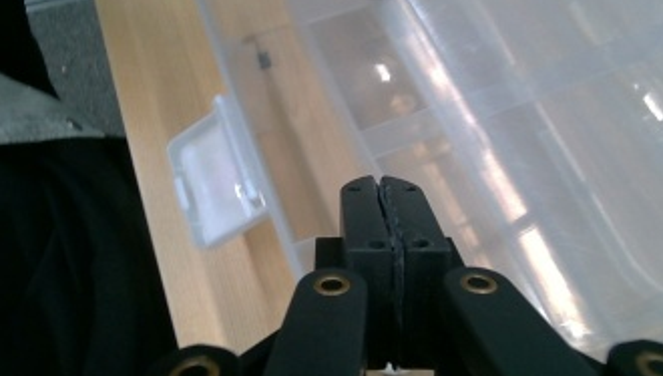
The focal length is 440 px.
point <228, 196> vs point <129, 175> farther	Point <129, 175>
estimated 3D distance, point <167, 280> to the latch at <219, 181>	92 millimetres
depth of the latch at <219, 181>	238 millimetres
point <77, 95> depth	1103 millimetres
Euclidean distance point <410, 330> to point <414, 274>	11 millimetres
point <167, 280> camera distance	286 millimetres
dist point <228, 196> to point <129, 175>	161 millimetres
